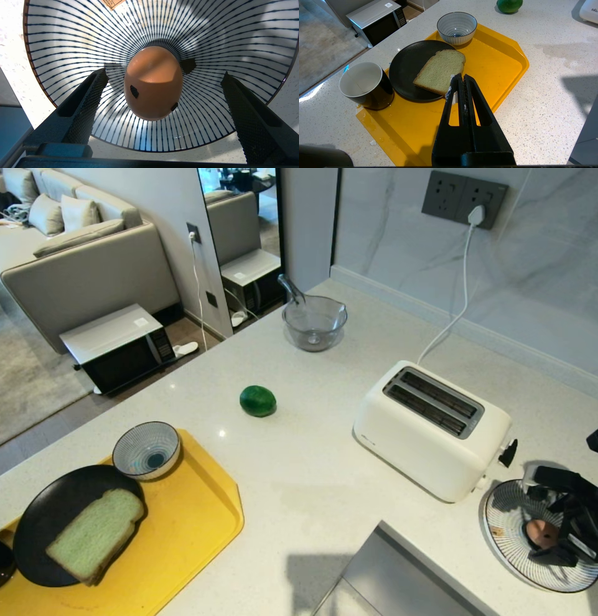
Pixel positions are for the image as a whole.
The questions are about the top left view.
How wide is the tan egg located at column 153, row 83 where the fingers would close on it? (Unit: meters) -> Approximately 0.042m.
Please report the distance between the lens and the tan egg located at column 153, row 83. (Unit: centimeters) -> Approximately 9.8cm.
